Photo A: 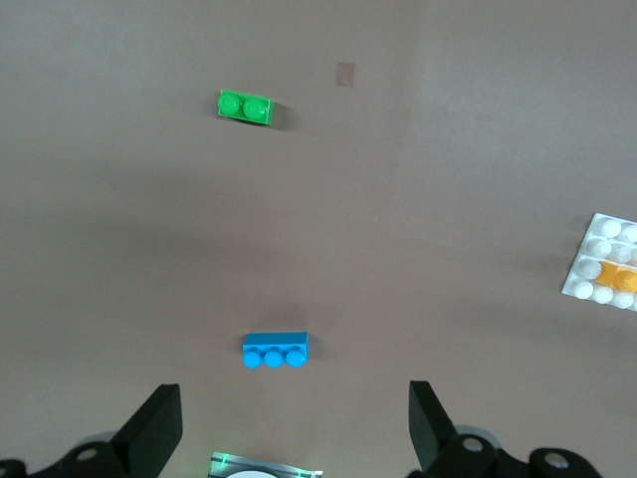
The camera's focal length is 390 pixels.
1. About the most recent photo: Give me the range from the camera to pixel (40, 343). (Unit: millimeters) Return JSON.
{"result_mm": 619}
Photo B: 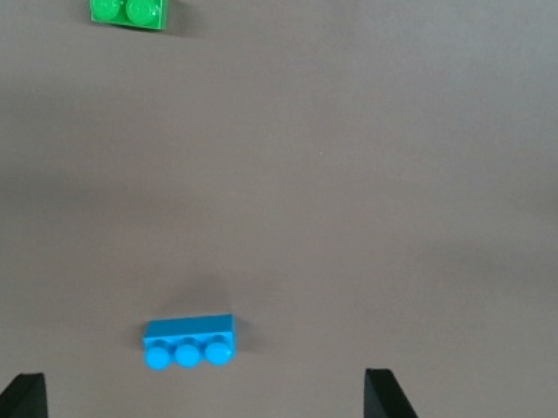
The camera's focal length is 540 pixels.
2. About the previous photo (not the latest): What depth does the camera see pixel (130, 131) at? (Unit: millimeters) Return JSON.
{"result_mm": 527}
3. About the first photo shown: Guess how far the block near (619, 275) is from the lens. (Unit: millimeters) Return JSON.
{"result_mm": 557}
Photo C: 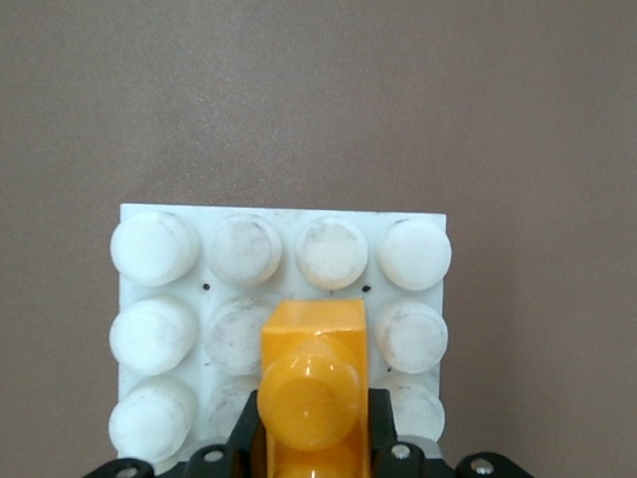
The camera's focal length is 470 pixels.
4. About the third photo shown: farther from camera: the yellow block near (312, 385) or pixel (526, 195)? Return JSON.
{"result": "pixel (526, 195)"}
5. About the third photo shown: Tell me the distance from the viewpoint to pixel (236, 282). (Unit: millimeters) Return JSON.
{"result_mm": 171}
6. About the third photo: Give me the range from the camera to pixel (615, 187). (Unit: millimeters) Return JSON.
{"result_mm": 197}
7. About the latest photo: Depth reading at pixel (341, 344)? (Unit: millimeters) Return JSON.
{"result_mm": 139}
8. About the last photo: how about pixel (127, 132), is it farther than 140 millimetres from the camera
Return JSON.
{"result": true}
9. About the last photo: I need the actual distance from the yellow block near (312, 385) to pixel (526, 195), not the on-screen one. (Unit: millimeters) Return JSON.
{"result_mm": 128}
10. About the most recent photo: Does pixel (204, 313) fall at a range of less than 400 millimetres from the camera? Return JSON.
{"result": true}
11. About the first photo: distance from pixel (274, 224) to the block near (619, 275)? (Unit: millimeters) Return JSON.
{"result_mm": 507}
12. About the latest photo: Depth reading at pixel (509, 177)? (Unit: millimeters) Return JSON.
{"result_mm": 194}
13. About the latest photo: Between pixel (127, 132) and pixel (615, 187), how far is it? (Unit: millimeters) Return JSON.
{"result_mm": 205}
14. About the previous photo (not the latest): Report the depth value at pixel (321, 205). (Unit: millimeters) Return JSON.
{"result_mm": 572}
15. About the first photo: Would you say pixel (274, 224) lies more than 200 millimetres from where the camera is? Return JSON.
{"result": true}
